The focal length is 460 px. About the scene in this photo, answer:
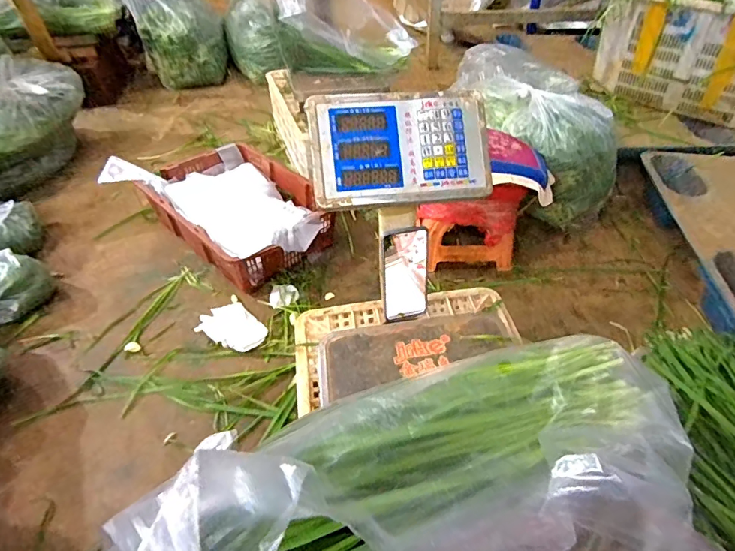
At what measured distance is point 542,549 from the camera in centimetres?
35.8

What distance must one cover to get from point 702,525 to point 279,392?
694 mm

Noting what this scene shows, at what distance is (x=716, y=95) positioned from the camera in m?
1.274

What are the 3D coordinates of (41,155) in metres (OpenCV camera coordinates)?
(-0.943, -0.349, 1.422)

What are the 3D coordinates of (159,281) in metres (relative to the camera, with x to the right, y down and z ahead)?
(-0.497, 0.015, 1.153)

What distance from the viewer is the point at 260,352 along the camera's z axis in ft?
3.274

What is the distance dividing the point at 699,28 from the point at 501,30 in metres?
1.006

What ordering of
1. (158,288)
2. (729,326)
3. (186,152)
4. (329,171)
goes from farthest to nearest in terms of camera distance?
(186,152), (158,288), (729,326), (329,171)

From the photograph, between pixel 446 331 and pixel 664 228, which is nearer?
pixel 446 331

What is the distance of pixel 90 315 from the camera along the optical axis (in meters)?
1.078

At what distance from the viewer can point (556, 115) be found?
1073 mm

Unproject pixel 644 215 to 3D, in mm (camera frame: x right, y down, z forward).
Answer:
(792, -173, 1242)

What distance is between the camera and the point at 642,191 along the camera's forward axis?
1.278 metres

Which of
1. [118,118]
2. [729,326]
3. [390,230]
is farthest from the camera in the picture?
[118,118]

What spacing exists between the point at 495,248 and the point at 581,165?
28.7 centimetres

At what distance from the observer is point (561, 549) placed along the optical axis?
0.354 m

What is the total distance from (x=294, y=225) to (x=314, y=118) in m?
0.498

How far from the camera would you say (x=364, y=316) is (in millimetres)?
851

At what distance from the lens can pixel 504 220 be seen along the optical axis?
1.045 meters

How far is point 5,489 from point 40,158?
3.254ft

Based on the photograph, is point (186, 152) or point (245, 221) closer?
point (245, 221)

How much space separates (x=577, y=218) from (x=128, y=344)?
1.122m

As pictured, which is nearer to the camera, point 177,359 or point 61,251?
point 177,359
